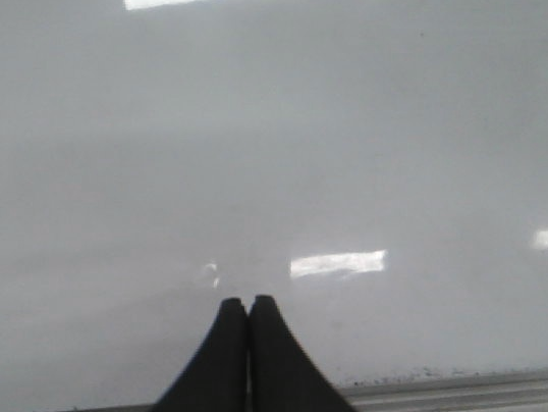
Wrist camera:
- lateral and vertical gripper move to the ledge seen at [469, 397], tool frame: right 6.6 cm and down 3.9 cm
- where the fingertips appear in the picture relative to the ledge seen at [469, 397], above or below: above
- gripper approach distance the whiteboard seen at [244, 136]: 5.0 cm
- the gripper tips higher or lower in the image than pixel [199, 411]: higher
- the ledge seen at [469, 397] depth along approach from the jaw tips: 2.2 cm
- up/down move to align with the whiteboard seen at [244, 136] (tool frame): up 3.5 cm
